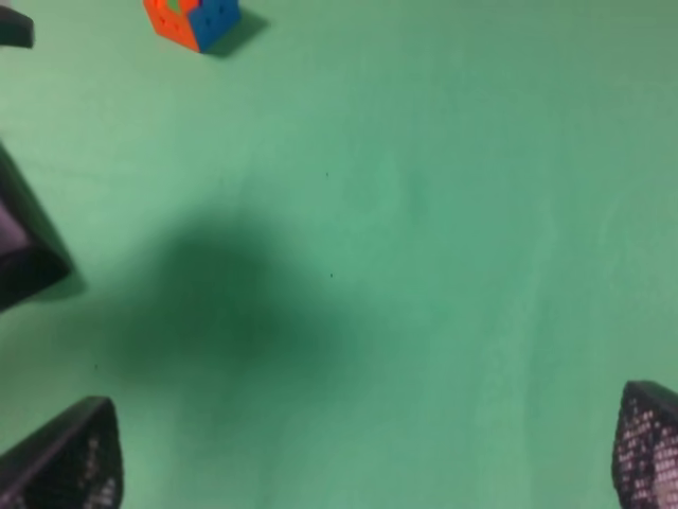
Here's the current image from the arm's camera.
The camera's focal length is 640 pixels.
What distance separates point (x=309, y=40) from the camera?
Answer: 55.0 centimeters
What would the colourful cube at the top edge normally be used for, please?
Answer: Playing, as a toy or puzzle
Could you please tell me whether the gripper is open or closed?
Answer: Open
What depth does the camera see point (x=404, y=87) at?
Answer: 50.6 centimeters
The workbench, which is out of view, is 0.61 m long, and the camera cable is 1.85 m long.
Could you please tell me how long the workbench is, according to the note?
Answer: The workbench is 0.61 m long.
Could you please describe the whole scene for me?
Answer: The photo looks down on a plain green surface with a soft shadow across it. A small cube with orange, blue and green on it is partly visible at the top edge, and dark objects are cut off at the left edge. The dark, textured tips of the gripper show in the two bottom corners.
